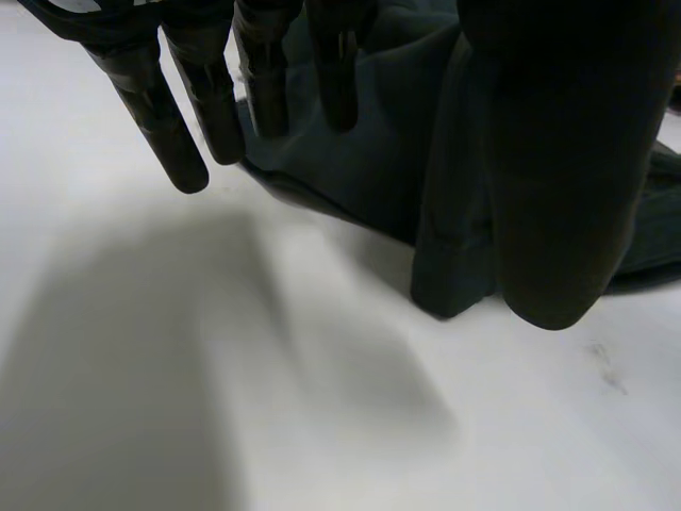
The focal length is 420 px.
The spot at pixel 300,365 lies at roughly 26.9 cm from the camera.
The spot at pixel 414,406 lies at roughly 25.5 cm from the camera.
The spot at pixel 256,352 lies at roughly 27.3 cm from the camera.
